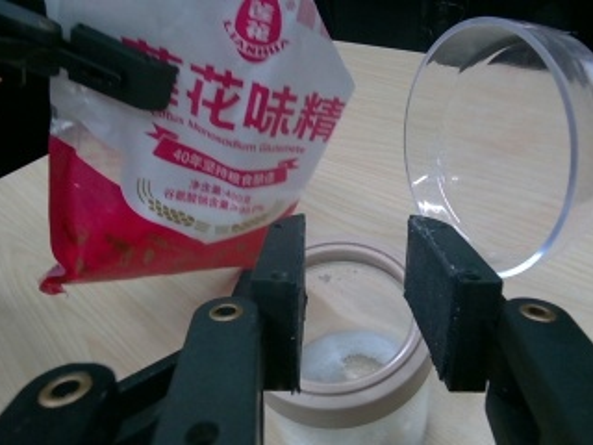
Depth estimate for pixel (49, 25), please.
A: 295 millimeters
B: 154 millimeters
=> B
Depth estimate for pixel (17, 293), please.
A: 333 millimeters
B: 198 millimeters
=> A
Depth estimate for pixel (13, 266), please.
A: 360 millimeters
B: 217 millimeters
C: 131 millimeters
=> A
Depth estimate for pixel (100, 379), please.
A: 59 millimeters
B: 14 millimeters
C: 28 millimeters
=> A
